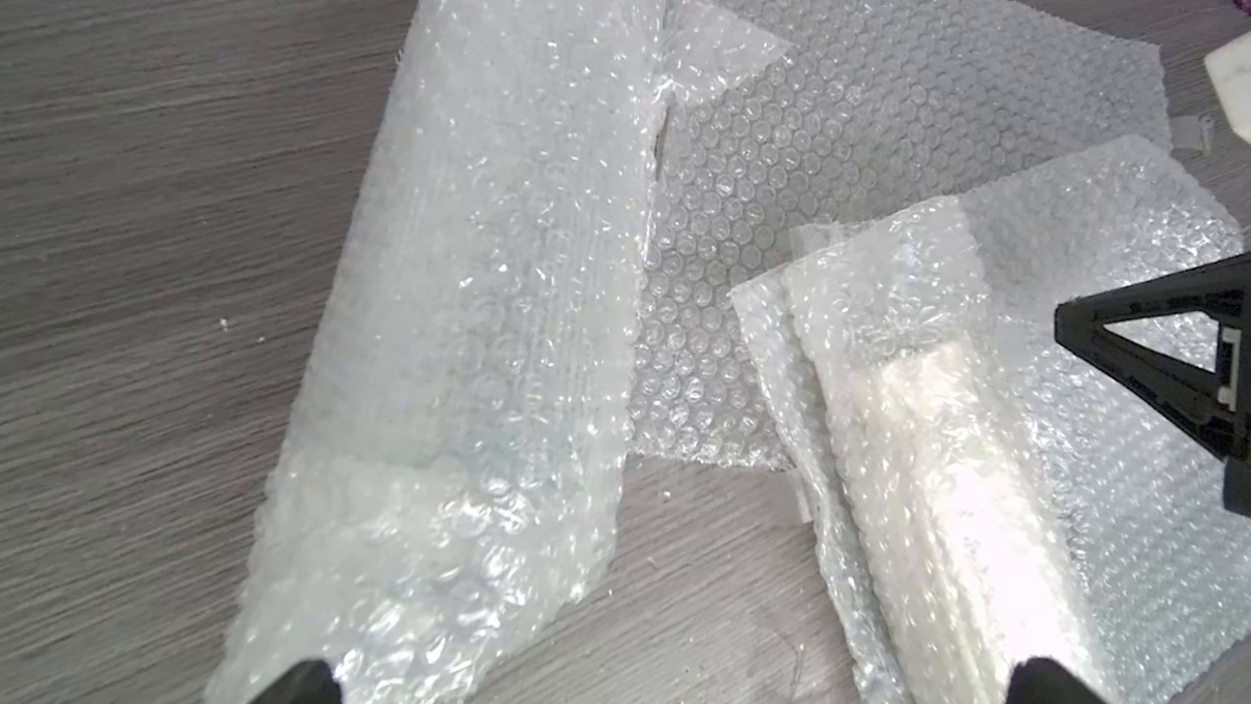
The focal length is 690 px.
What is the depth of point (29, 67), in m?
0.23
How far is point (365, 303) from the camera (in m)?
0.18
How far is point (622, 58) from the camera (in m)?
0.22
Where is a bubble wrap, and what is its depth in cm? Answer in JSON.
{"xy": [447, 483], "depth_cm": 16.5}
